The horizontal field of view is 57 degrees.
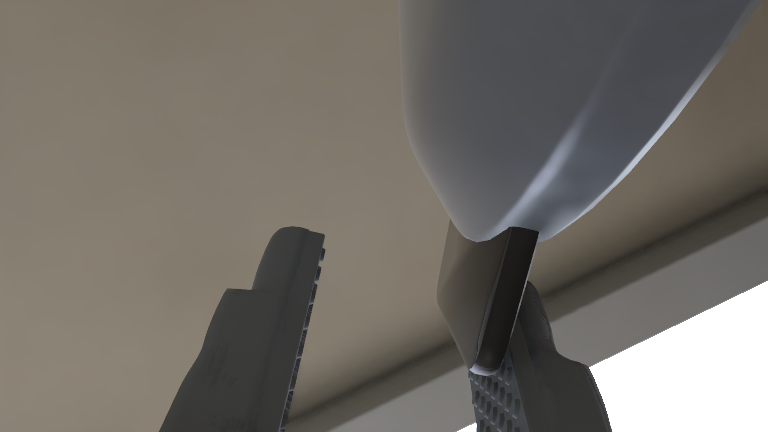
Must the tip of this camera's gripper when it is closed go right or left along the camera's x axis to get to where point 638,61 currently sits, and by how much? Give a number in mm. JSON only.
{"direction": "right", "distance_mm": 22}

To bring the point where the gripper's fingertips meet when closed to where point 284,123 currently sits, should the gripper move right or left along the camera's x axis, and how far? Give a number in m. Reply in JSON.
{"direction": "left", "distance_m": 0.062}

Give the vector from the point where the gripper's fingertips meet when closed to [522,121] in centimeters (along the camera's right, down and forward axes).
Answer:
(1.4, -2.8, -6.4)

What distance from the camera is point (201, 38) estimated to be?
409 millimetres

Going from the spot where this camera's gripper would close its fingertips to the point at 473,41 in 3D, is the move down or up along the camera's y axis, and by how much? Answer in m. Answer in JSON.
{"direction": "up", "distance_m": 0.038}

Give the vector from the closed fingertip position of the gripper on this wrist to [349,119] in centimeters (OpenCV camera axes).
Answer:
(-2.4, -7.4, 27.5)

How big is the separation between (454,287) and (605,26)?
3.51 inches

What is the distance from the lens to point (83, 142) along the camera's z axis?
1.365ft

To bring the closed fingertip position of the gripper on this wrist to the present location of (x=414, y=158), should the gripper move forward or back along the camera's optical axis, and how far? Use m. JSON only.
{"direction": "forward", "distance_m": 0.285}

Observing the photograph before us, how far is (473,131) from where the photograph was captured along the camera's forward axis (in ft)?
0.330

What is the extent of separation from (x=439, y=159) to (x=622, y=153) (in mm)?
44

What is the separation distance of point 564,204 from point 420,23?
37 mm

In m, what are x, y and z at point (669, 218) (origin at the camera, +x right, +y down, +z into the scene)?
(0.185, 0.002, 0.461)

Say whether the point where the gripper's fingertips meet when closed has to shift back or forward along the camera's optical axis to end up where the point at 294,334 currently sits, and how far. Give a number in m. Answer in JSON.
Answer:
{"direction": "back", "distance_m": 0.041}

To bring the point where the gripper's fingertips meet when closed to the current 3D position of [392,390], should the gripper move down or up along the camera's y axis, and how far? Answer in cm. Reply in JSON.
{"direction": "down", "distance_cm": 9.3}

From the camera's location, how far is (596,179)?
0.287ft

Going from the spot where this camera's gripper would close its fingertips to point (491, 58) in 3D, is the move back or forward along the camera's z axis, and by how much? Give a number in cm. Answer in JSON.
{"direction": "back", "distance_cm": 6.4}

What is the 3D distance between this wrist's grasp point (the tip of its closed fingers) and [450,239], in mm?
28

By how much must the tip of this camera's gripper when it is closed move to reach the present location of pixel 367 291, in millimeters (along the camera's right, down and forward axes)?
(-13, 32, 302)

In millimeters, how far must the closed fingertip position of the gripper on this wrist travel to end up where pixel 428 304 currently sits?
311
